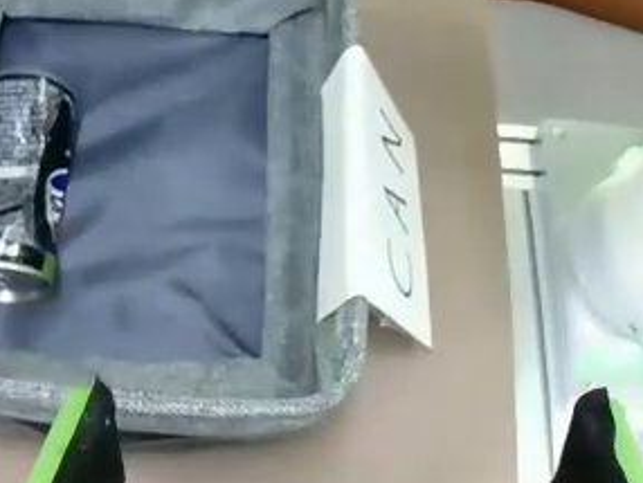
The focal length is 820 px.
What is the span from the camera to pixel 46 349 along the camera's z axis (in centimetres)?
38.0

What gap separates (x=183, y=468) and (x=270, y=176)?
155 millimetres

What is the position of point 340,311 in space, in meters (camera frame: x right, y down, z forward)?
(0.008, 0.028, 0.328)

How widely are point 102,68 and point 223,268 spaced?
0.453 feet

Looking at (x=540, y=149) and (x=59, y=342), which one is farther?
(x=540, y=149)

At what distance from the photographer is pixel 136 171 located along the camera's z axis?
1.374 ft

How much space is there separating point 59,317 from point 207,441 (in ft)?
0.312

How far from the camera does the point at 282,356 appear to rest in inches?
15.22

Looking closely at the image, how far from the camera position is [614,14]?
141.6cm

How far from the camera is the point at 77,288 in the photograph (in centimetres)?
39.3

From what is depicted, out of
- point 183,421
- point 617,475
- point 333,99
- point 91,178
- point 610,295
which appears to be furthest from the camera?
point 610,295

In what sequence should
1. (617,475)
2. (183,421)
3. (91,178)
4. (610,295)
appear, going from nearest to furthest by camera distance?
(617,475), (183,421), (91,178), (610,295)

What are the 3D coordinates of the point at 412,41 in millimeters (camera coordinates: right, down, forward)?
(54, -116, 465)

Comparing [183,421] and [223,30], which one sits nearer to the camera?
[183,421]

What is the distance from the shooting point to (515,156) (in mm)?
581

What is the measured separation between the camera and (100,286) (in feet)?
1.294

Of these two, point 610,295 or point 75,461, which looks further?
point 610,295

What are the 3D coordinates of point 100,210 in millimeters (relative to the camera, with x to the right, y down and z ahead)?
(-114, -16, 410)

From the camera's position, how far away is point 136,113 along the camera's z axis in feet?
1.413

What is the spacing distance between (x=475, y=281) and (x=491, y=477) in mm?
100

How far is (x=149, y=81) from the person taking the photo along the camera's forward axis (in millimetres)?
438

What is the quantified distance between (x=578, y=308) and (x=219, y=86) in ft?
0.950

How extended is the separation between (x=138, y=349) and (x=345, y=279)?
0.120 m
